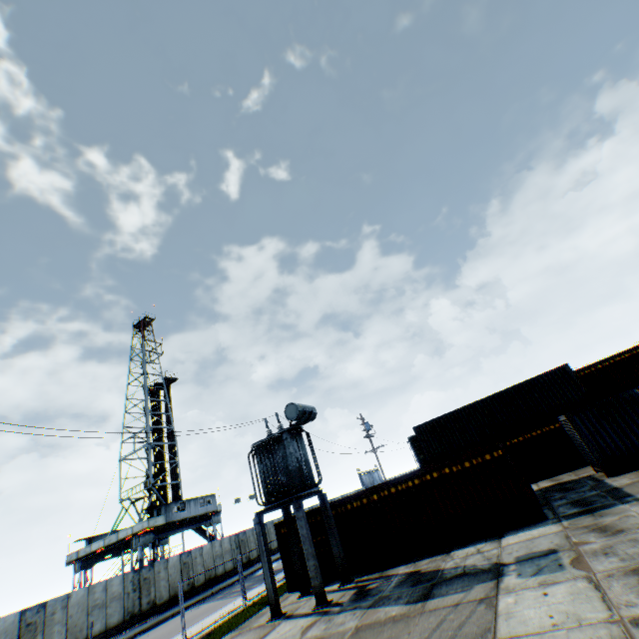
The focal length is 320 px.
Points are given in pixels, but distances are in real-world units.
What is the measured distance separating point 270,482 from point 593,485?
1441 centimetres

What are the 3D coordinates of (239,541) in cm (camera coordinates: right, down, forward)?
(-844, 2334, 3356)

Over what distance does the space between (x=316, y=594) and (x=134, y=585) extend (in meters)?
21.0

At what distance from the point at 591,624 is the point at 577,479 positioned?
1479 cm

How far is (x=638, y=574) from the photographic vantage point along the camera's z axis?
625 cm

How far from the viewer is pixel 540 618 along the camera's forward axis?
237 inches

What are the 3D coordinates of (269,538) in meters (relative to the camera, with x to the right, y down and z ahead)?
(-5.86, 25.47, 37.12)

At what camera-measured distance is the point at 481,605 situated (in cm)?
733

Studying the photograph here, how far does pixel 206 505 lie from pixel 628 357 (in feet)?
145

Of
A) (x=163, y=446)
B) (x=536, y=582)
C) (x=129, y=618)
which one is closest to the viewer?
(x=536, y=582)

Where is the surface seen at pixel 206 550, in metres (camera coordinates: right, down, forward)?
(-10.67, 21.77, 30.09)

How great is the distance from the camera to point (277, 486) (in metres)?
13.9

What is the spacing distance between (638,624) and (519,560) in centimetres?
470

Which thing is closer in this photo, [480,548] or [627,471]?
[480,548]

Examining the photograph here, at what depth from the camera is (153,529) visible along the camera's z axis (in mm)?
30484

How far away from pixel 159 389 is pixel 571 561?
50290 mm

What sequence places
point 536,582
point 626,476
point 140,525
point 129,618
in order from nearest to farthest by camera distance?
point 536,582 < point 626,476 < point 129,618 < point 140,525

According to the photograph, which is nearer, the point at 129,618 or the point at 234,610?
the point at 234,610

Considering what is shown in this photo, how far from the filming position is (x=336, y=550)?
1389 centimetres

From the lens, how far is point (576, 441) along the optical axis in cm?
1688

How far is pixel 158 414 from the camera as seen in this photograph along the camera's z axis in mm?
46344

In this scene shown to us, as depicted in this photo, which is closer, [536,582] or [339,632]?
[536,582]

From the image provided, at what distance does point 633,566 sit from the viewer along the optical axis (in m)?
6.60
